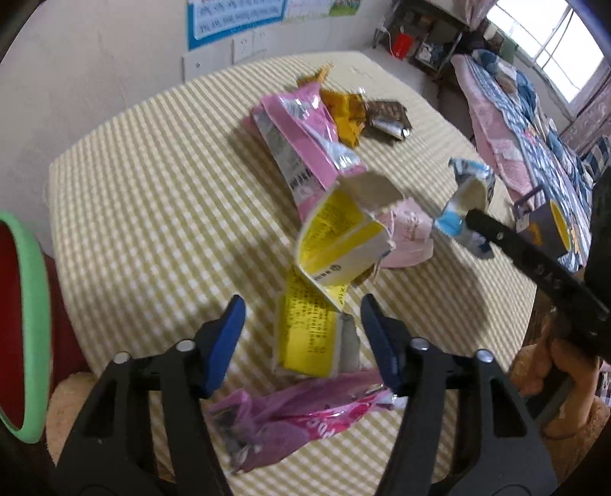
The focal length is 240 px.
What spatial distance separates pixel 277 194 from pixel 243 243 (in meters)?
0.049

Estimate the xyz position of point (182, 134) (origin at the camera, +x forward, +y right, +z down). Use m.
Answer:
(0.190, -0.117, -0.102)

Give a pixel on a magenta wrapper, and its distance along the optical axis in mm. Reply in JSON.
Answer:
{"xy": [290, 416], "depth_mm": 94}

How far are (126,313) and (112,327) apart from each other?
0.056 feet

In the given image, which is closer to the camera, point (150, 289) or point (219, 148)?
point (150, 289)

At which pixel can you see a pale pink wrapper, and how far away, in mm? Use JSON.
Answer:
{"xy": [407, 237], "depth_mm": 162}

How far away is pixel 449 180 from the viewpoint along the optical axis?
0.816 ft

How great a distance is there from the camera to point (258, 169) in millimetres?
191

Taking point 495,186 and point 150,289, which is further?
point 495,186

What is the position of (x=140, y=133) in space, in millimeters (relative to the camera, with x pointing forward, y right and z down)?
(181, -168, -110)

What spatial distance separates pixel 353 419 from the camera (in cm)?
10.1

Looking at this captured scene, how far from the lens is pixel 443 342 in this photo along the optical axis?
0.545 ft

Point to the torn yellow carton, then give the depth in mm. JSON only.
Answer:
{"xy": [336, 244], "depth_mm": 115}

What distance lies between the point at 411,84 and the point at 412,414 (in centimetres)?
194.0

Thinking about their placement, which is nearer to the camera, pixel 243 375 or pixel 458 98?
pixel 243 375

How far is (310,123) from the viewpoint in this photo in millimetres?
174

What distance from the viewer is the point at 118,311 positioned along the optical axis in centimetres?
12.2

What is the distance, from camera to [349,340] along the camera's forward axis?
109 millimetres

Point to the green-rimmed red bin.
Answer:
(27, 324)

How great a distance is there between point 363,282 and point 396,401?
9.8 cm

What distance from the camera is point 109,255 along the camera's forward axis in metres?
0.134
